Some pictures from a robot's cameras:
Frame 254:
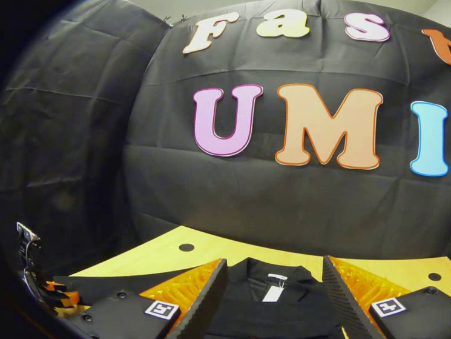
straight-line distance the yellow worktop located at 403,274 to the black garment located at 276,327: 462 millimeters
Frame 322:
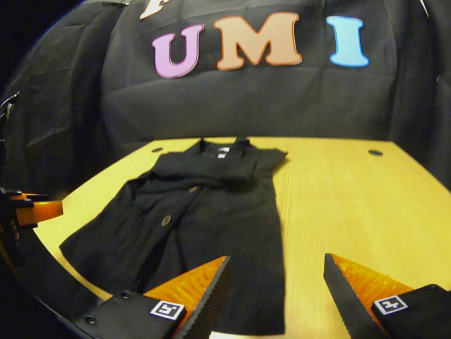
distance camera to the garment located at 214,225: 312 millimeters
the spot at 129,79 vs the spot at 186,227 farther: the spot at 129,79
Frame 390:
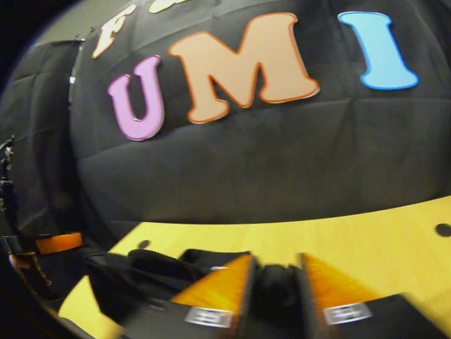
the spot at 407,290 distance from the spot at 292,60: 598 millimeters
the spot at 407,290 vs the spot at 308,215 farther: the spot at 308,215
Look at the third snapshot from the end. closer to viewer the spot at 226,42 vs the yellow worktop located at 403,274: the yellow worktop located at 403,274
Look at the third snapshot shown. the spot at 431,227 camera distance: 253 millimeters
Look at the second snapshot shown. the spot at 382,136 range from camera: 657 millimeters
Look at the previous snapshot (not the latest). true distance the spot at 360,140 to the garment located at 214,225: 742 millimeters
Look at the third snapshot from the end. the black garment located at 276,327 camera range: 243 millimeters
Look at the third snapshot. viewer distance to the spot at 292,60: 405 millimeters
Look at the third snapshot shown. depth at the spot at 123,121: 640 millimeters
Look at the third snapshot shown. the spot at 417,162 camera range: 350 millimeters
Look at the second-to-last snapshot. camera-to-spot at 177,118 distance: 936 millimeters
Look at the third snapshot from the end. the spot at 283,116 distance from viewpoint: 629 millimeters
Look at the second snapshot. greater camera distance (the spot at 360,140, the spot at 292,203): the spot at 360,140
